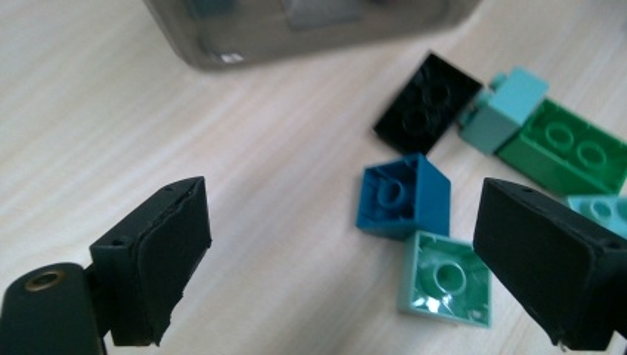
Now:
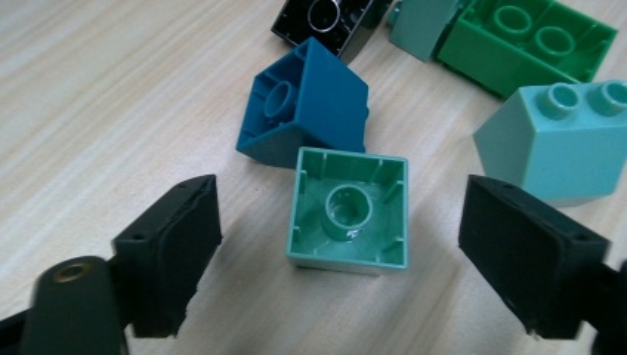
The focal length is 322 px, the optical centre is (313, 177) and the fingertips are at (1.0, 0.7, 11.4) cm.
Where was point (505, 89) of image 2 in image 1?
[550, 184]
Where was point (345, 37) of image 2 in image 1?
[432, 141]
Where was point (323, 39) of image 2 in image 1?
[415, 140]
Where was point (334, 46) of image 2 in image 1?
[424, 147]
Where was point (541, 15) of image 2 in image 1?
[581, 132]
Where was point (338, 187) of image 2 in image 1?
[441, 262]
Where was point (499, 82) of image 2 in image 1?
[544, 177]
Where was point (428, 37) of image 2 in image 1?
[492, 141]
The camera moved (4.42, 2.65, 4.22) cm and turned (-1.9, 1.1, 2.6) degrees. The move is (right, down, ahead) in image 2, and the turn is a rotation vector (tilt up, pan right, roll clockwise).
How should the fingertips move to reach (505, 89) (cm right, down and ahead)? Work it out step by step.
Match in image 1: (550, 184)
Lens distortion: small
Corrected for the turn = (550, 184) rotated by (1.9, -1.1, -2.6) degrees = (541, 163)
Shift in y = 163 - 89 = 74 px
Pixels from centre = 163 - 177 = -14 px
Depth = (focal length * move down - pixels from centre * move ahead) / shift = (322 * 2.65 - (-14) * 4.22) / 74 = (853.3 - (-59.08)) / 74 = 912.38 / 74 = 12.3 cm
Right of the camera = (x - centre x) * depth / focal length = (505 - 313) * 12.3 / 322 = 7.3 cm
Down from the camera = (y - centre y) * depth / focal length = (89 - 177) * 12.3 / 322 = -3.4 cm
From the fingertips = (right, down, depth) - fingertips = (7.3, -3.4, 12.3) - (1.0, 0.7, 11.4) = (6.3, -4.1, 0.9) cm
Between the fingers? no
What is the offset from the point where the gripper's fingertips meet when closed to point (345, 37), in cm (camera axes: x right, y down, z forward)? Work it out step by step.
Match in image 1: (432, 141)
Lens distortion: small
Corrected for the turn = (432, 141) rotated by (1.9, -1.1, -2.6) degrees = (424, 125)
Shift in y = 125 - 37 = 88 px
Pixels from centre = 125 - 177 = -52 px
Depth = (focal length * move down - pixels from centre * move ahead) / shift = (322 * 2.65 - (-52) * 4.22) / 88 = (853.3 - (-219.44)) / 88 = 1072.74 / 88 = 12.2 cm
Right of the camera = (x - centre x) * depth / focal length = (345 - 313) * 12.2 / 322 = 1.2 cm
Down from the camera = (y - centre y) * depth / focal length = (37 - 177) * 12.2 / 322 = -5.3 cm
From the fingertips = (right, down, depth) - fingertips = (1.2, -5.3, 12.2) - (1.0, 0.7, 11.4) = (0.2, -6.0, 0.8) cm
Between the fingers? no
